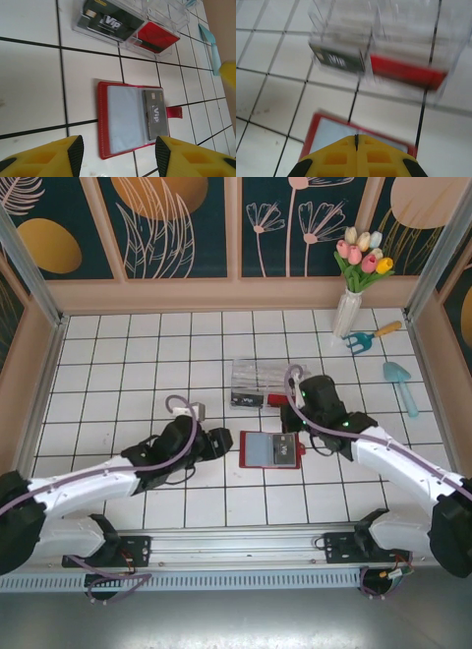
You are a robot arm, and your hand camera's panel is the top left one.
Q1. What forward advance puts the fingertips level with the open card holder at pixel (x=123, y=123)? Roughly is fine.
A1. 10 centimeters

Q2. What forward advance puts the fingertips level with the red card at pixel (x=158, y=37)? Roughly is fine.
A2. 21 centimeters

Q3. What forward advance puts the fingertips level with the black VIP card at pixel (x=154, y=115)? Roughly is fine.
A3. 14 centimeters

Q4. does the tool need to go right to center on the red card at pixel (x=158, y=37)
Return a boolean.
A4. true

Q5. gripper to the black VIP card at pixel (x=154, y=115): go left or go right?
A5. right

